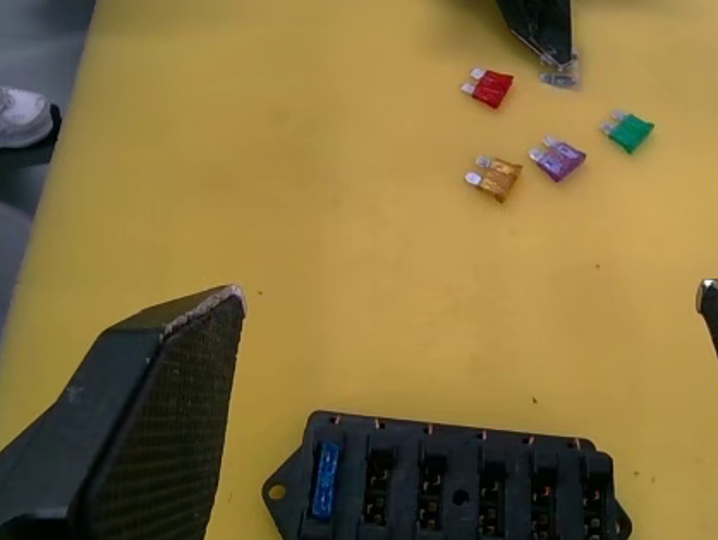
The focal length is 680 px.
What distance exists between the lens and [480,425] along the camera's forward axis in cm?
22.7

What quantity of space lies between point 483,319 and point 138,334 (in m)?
0.179

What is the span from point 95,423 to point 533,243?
0.703 feet

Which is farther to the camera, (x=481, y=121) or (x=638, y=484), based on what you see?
(x=481, y=121)

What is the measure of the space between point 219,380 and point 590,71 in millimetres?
255

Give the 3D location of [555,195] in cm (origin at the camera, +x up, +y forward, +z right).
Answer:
(3.0, 26.6, 8.0)

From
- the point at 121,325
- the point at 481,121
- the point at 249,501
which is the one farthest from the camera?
the point at 481,121

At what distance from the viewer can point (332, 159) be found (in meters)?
0.270

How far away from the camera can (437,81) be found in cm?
29.1

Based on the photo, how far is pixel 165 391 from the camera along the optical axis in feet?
0.247

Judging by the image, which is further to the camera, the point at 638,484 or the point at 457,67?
the point at 457,67

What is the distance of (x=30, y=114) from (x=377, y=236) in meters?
1.058

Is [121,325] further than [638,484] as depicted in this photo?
No

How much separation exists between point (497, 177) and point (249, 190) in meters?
0.098

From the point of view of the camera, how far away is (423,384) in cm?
23.1

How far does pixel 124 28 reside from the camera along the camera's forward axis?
296 millimetres

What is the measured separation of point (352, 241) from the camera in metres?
0.253

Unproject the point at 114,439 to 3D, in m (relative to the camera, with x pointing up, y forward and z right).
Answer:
(-0.016, 0.064, -0.023)

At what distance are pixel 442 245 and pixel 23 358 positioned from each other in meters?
0.150

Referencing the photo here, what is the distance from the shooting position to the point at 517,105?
285mm

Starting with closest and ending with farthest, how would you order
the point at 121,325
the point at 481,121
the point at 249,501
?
the point at 121,325
the point at 249,501
the point at 481,121

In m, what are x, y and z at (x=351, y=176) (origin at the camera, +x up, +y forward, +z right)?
(0.037, 0.267, -0.003)

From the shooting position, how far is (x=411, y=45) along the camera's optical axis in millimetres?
299
